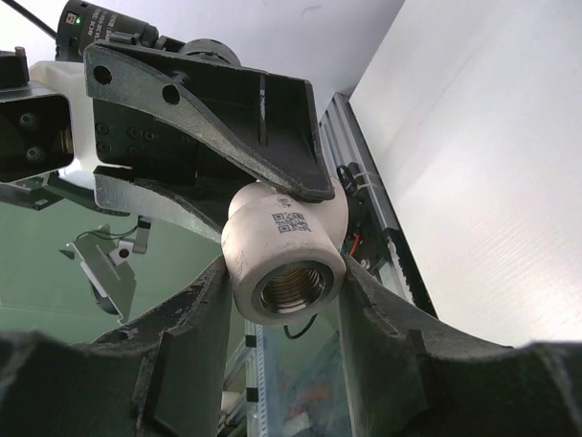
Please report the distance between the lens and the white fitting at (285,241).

In this image, the depth of the white fitting at (285,241) is roughly 0.111 m.

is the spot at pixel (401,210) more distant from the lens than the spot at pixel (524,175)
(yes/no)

yes

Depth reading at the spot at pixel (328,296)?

The distance between the camera and the spot at pixel (328,296) comes out to 0.126 m.

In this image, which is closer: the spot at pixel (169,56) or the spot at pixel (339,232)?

In the comparison between the spot at pixel (169,56) and the spot at pixel (339,232), the closer to the camera is the spot at pixel (339,232).

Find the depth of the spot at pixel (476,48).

The spot at pixel (476,48) appears at a camera distance of 0.413 m.

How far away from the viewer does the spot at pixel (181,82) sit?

The spot at pixel (181,82) lies at roughly 0.160 m from the camera.

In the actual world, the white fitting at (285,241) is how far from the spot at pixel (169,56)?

A straight line from the white fitting at (285,241) to the spot at pixel (169,56) would be 0.109 m long.

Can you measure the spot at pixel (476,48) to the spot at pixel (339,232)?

The spot at pixel (476,48) and the spot at pixel (339,232) are 0.384 m apart.

